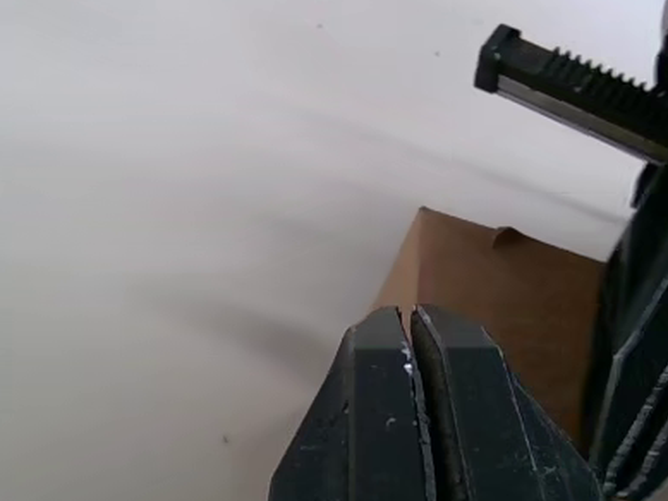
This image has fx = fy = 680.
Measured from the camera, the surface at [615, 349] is 9.8cm away.
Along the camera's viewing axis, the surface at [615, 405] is 9.5cm out.
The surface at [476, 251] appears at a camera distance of 12.2cm.
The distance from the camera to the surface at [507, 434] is 6.4cm.
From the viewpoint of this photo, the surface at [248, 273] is 19.9cm away.
